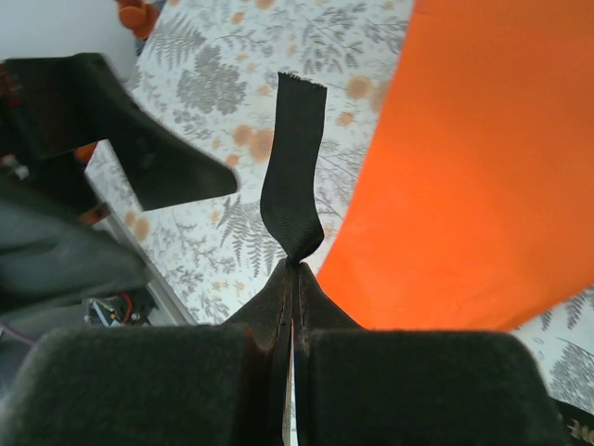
Looking at the point at [242, 222] and the point at [22, 27], what sits nearer the lens is the point at [242, 222].
In the real scene, the point at [153, 49] and the point at [27, 212] are separated by 62.0 centimeters, point to point.
The camera is separated from the point at [173, 406] by 3.0 centimeters.
The camera depth at the point at [153, 49] is 64.7 centimeters.
The distance from the camera to the point at [276, 55] is 49.3 centimeters.
From where the picture was taken, the point at [31, 197] is about 13.4 centimeters away.
